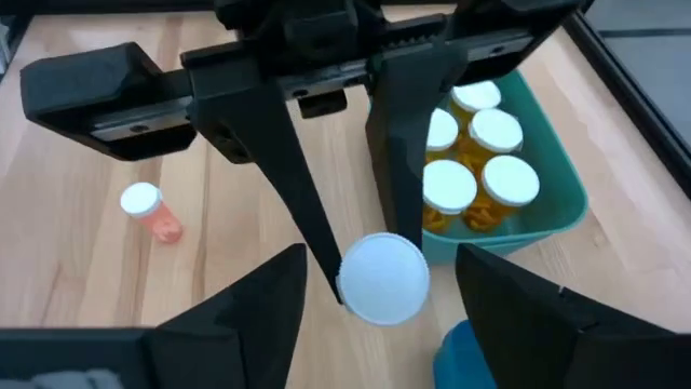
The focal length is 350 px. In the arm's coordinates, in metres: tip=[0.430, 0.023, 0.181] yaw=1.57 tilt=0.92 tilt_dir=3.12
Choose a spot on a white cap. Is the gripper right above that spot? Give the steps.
White cap: at (383, 279)
Going straight down, the gripper lands at: (381, 255)
Gap right in the image ≈ 0.000 m
Gap up in the image ≈ -0.009 m
Image right, in the arm's axes = (cos(yaw), sin(yaw)) = (cos(1.57), sin(1.57)) = (0.001, 1.000)
Image up, in the arm's axes = (-sin(yaw), cos(yaw)) = (-1.000, 0.001)
Move = gap right * image right + gap up * image up = 0.000 * (0.001, 1.000) + (-0.009) * (-1.000, 0.001) = (0.009, 0.000) m
Target = tip + move = (0.430, 0.023) + (0.009, 0.000) = (0.439, 0.023) m
Length of the move = sqrt(0.009^2 + 0.000^2) = 0.009 m
Lined up (within 0.02 m)? 0.009 < 0.02, so yes
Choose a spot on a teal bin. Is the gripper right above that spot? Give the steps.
Teal bin: at (545, 178)
Going straight down, the gripper lands at: (381, 255)
Gap right in the image ≈ 0.160 m
Gap up in the image ≈ 0.126 m
Image right, in the arm's axes = (cos(yaw), sin(yaw)) = (cos(1.57), sin(1.57)) = (0.001, 1.000)
Image up, in the arm's axes = (-sin(yaw), cos(yaw)) = (-1.000, 0.001)
Move = gap right * image right + gap up * image up = 0.160 * (0.001, 1.000) + 0.126 * (-1.000, 0.001) = (-0.126, 0.160) m
Target = tip + move = (0.430, 0.023) + (-0.126, 0.160) = (0.304, 0.183) m
Length of the move = sqrt((-0.126)^2 + 0.160^2) = 0.204 m
Lined up (within 0.02 m)? 0.204 >= 0.02, so no
